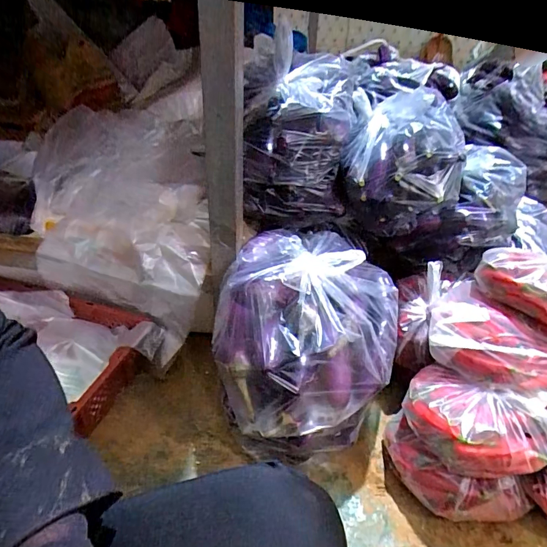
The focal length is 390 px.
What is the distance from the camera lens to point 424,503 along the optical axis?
632mm

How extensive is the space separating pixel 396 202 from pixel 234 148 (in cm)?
34.3

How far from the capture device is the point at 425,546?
0.623 meters

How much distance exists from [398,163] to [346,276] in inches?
9.81

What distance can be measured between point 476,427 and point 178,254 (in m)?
0.564

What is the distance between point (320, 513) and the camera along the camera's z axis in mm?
298

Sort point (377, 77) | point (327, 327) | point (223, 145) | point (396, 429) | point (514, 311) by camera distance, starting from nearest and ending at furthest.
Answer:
point (327, 327), point (514, 311), point (396, 429), point (223, 145), point (377, 77)

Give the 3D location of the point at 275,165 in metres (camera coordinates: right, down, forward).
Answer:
(0.003, -0.205, 0.749)

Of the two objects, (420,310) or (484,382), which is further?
(420,310)

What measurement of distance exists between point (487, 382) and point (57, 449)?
627mm

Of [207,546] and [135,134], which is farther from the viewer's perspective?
[135,134]

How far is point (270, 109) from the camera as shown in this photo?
70.2cm

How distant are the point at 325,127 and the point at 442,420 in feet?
1.791

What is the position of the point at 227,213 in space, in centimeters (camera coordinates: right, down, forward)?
(-8.6, -11.2, 74.1)

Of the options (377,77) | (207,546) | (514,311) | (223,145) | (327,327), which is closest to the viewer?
(207,546)

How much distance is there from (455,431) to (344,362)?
0.199 metres

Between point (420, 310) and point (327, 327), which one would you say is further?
point (420, 310)

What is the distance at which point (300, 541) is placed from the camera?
0.968 feet

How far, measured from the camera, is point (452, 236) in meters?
0.809

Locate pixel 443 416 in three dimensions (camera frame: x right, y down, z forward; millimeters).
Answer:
(265, 224, 615)

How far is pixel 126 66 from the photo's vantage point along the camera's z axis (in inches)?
46.32

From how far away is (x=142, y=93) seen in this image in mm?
1253

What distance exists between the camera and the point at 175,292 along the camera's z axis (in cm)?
73.3
